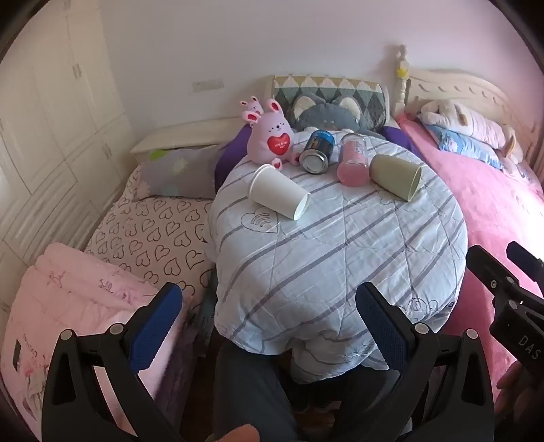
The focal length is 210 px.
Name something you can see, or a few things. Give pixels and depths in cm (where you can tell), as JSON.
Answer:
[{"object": "striped quilt", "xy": [340, 251], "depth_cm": 30.7}, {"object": "heart-print bed", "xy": [153, 234], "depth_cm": 96.3}, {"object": "white paper cup", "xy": [278, 190], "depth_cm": 33.7}, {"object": "pink bunny toy", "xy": [270, 137], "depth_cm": 43.0}, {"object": "pink bottle", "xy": [353, 158], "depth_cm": 37.2}, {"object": "pink bed", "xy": [476, 211]}]

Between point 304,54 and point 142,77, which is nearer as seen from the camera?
point 304,54

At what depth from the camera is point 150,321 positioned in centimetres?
7.3

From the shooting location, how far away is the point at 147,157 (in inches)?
53.62

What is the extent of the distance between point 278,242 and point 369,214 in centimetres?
17.5

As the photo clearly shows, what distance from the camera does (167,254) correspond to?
34.36 inches

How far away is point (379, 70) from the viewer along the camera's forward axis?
2.998ft

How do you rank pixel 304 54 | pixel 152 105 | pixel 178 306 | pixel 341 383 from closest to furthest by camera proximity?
pixel 178 306
pixel 341 383
pixel 304 54
pixel 152 105

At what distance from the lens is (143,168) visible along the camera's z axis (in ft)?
3.912

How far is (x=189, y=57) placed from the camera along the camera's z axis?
1.080 meters

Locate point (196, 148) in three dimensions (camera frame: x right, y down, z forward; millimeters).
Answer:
(-449, -478, 1216)

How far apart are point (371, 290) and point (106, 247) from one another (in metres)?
1.294

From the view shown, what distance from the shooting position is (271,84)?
1.048 m

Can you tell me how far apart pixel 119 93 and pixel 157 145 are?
2.860ft

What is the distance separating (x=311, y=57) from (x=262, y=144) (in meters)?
1.055

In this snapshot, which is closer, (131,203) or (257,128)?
(257,128)

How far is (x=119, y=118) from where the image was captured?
142.1 cm

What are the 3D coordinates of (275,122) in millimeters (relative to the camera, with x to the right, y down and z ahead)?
(18, -222, 423)
